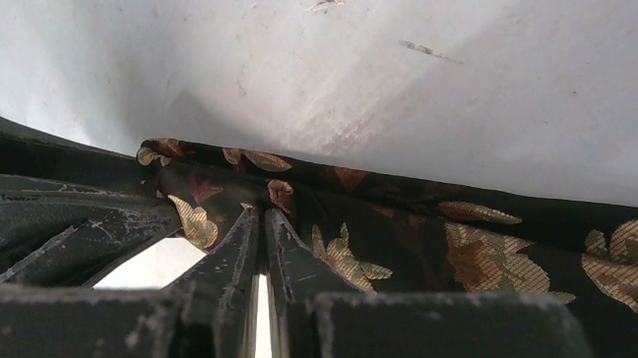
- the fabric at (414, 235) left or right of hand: Right
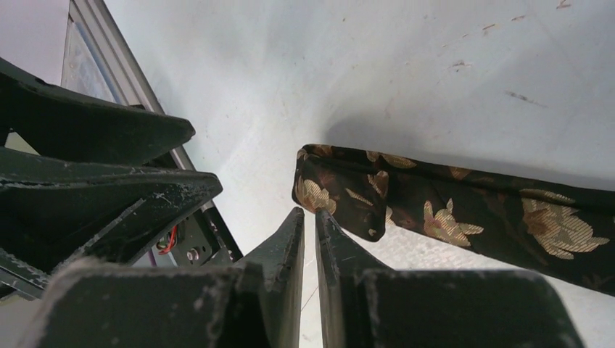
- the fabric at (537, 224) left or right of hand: Right
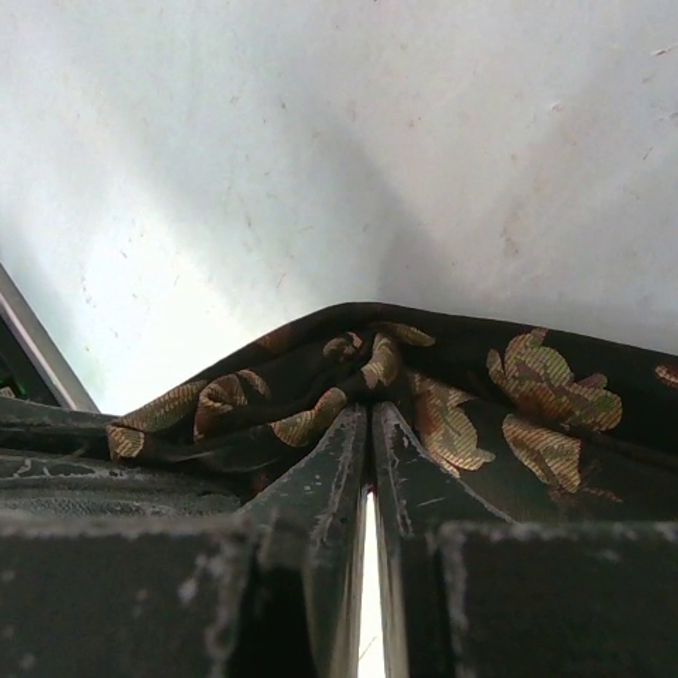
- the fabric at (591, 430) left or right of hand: Right
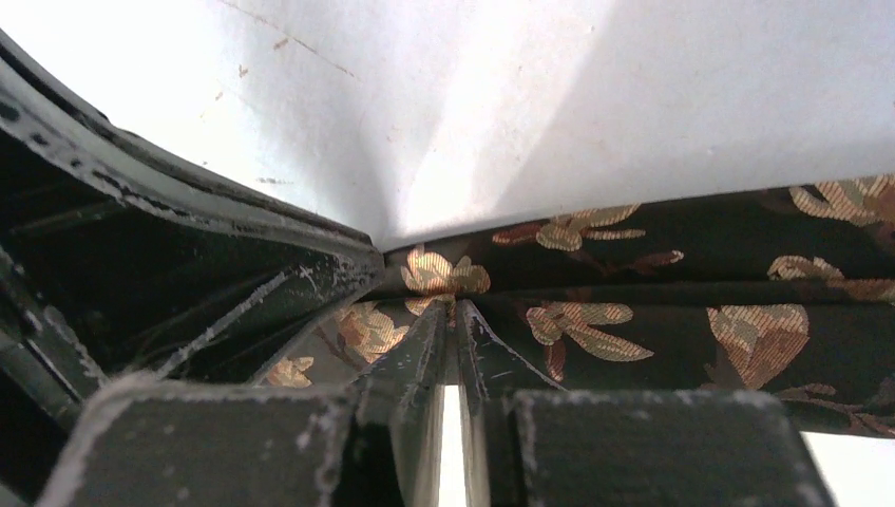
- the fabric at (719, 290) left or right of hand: Right
